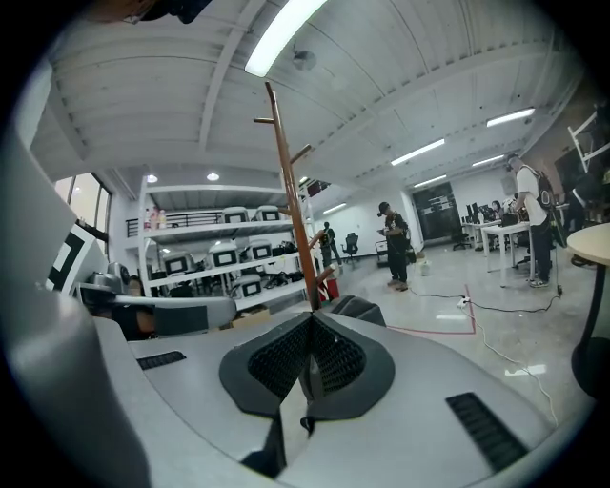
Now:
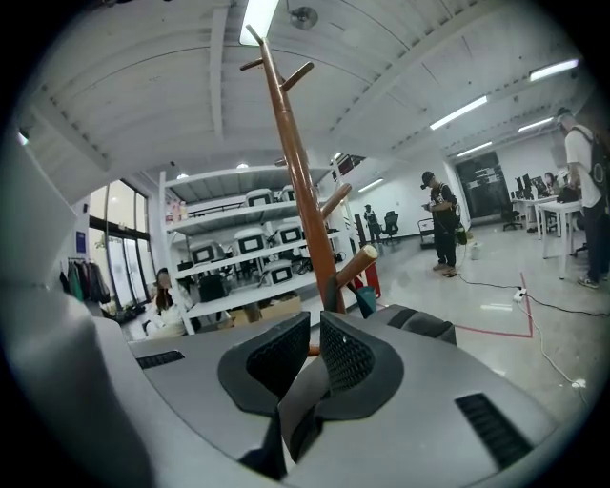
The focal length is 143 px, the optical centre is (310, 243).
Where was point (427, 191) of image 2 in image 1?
[382, 218]
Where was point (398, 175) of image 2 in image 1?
[360, 201]
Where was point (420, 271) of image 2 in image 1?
[377, 286]
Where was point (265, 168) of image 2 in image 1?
[245, 188]
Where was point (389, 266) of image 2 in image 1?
[349, 282]
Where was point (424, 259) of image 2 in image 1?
[380, 276]
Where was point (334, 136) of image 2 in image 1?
[307, 163]
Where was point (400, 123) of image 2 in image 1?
[366, 157]
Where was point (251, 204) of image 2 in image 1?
[227, 220]
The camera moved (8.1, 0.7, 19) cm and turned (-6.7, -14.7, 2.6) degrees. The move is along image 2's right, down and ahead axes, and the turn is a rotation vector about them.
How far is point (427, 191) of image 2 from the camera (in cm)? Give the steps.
Same point in image 1: (382, 218)
Lens distortion: too large to triangulate
Depth by eye ≈ 336.2 cm
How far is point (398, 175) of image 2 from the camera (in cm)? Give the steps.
Same point in image 1: (360, 201)
Lens distortion: too large to triangulate
Depth by eye ≈ 396.0 cm
